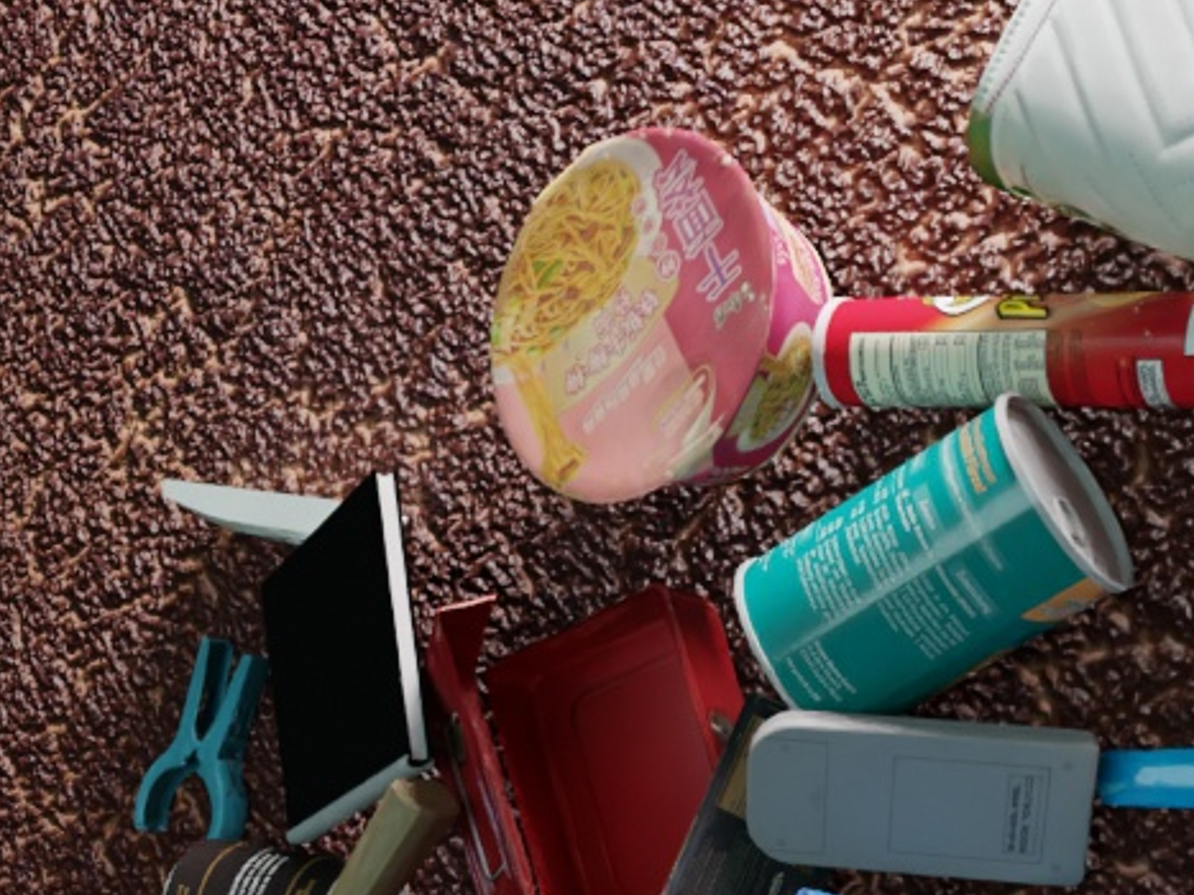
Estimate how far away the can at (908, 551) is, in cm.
104.2
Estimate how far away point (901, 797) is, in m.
1.026
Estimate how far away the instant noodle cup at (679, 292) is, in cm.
112.9
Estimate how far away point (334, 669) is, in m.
1.205
